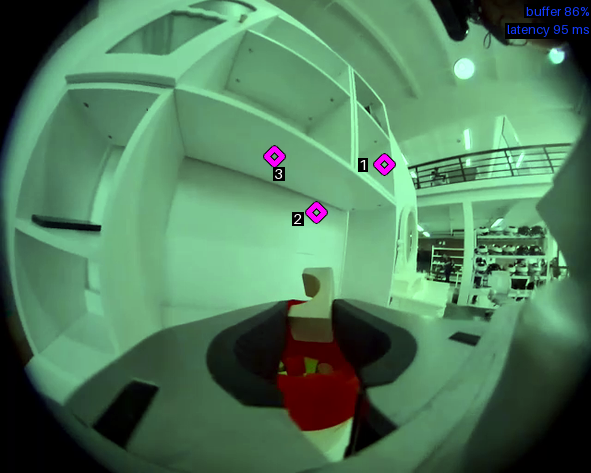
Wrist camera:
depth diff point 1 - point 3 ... 9 inches
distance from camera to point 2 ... 20 inches
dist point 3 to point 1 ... 19 inches
